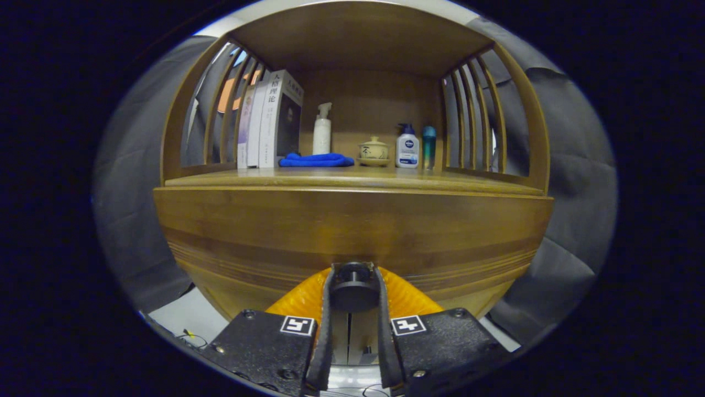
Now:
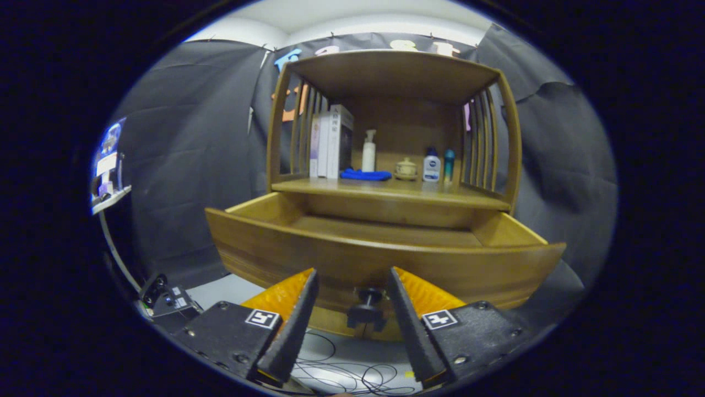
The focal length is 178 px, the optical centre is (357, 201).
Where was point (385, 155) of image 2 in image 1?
[344, 135]
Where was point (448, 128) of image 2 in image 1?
[426, 103]
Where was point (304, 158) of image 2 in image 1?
[233, 144]
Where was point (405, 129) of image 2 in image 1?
[370, 103]
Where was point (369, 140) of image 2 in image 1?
[322, 116]
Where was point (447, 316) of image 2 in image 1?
on the gripper
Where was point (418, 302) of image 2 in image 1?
on the gripper
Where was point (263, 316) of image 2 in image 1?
on the gripper
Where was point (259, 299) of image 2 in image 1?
on the gripper
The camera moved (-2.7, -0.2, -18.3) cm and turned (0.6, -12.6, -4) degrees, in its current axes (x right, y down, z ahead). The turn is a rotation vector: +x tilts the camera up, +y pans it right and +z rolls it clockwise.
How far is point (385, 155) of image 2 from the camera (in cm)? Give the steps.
Same point in image 1: (344, 135)
Lens distortion: too large to triangulate
Depth ≈ 64.4 cm
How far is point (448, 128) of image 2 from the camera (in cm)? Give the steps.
Same point in image 1: (426, 103)
Lens distortion: too large to triangulate
Depth ≈ 55.7 cm
